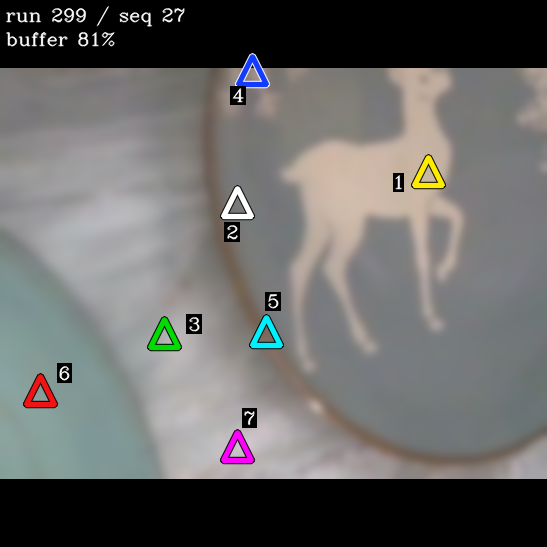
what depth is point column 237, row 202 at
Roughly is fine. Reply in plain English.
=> Point column 237, row 202 lies at roughly 220 mm from the camera.
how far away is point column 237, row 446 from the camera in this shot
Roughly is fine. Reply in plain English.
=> From the viewpoint of this photo, point column 237, row 446 is 243 mm away.
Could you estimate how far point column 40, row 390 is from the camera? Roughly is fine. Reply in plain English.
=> The distance from the camera to point column 40, row 390 is 199 mm.
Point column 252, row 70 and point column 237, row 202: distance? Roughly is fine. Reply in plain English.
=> The direct distance between point column 252, row 70 and point column 237, row 202 works out to 43 mm.
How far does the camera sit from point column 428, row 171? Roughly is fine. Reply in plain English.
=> The camera is separated from point column 428, row 171 by 280 mm.
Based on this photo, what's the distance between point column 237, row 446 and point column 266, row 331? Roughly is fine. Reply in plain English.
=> The 3D distance between point column 237, row 446 and point column 266, row 331 comes to 43 mm.
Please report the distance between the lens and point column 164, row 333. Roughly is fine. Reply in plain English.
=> The estimated depth of point column 164, row 333 from the camera is 231 mm.
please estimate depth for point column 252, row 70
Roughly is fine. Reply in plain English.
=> The distance from the camera to point column 252, row 70 is 226 mm.
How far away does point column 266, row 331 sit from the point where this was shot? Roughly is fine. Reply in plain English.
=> The range from the camera to point column 266, row 331 is 225 mm.
